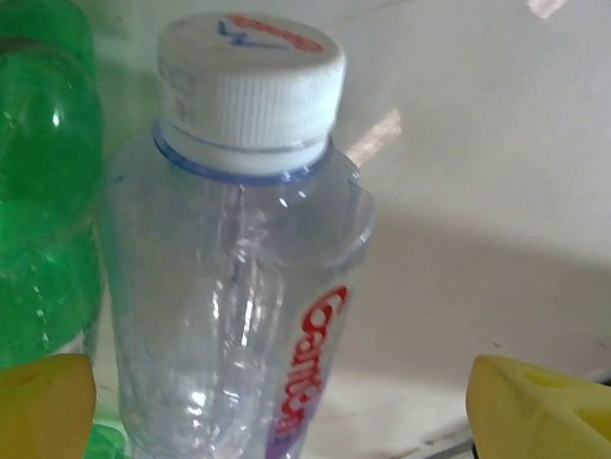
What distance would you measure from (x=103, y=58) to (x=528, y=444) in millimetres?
113

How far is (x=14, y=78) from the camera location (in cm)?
8.9

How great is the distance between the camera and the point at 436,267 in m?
0.145

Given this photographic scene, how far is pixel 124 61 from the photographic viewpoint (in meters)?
0.109

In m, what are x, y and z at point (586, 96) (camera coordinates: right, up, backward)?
(0.063, 0.030, -0.111)

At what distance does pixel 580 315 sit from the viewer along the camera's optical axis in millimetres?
155

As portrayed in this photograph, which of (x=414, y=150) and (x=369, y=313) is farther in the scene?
(x=369, y=313)

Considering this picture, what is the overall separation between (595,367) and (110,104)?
17.3 cm

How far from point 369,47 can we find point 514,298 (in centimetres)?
9.0

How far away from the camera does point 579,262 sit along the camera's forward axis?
141 mm

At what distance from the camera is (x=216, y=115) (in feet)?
0.251

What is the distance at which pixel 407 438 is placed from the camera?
0.205 m

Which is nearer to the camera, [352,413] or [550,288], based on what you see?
[550,288]

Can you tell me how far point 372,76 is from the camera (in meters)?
0.110

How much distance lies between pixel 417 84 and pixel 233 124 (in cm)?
5.2

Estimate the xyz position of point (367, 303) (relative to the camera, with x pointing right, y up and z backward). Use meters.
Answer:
(0.019, -0.023, -0.156)

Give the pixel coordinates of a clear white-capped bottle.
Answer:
(239, 279)
